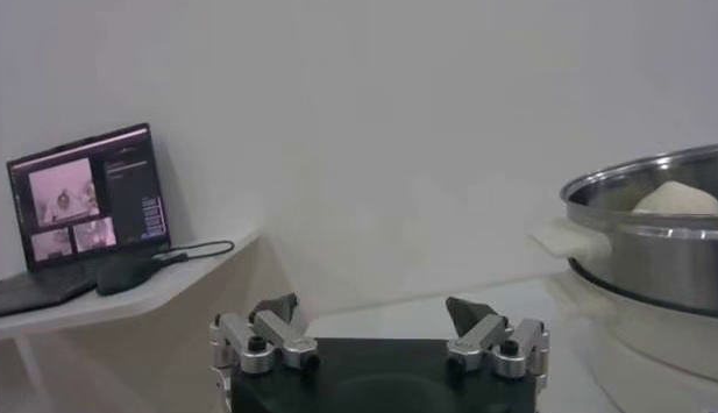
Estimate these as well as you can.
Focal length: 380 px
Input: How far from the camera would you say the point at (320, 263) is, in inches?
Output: 30.3
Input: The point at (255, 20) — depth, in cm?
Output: 71.7
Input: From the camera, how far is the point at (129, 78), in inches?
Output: 30.4
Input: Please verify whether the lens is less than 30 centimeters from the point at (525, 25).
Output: no
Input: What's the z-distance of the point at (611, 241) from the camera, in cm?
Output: 31.0
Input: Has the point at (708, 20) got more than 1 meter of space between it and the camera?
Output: no
